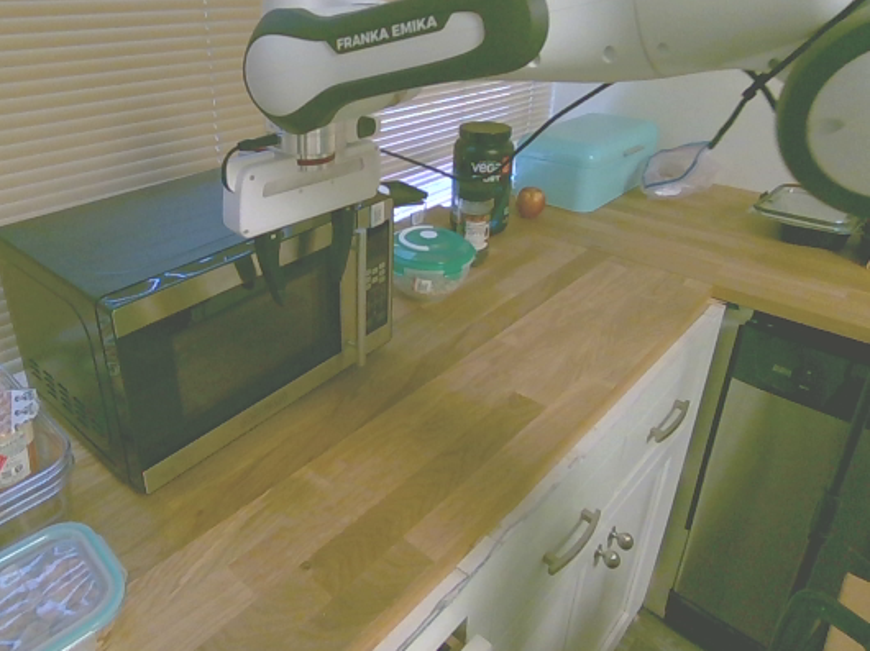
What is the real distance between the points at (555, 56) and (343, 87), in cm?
15.2
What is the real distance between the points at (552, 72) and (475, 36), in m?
0.058
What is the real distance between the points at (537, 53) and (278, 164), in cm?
31.0
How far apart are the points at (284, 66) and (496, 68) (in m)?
0.166
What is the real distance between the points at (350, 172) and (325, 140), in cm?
8.3
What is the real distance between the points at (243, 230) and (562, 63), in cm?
35.3
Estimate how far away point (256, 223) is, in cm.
67.0
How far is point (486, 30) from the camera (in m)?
0.421
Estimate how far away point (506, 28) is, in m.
0.415
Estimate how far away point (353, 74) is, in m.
0.484
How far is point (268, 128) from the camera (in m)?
0.671
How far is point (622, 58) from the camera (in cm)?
41.7
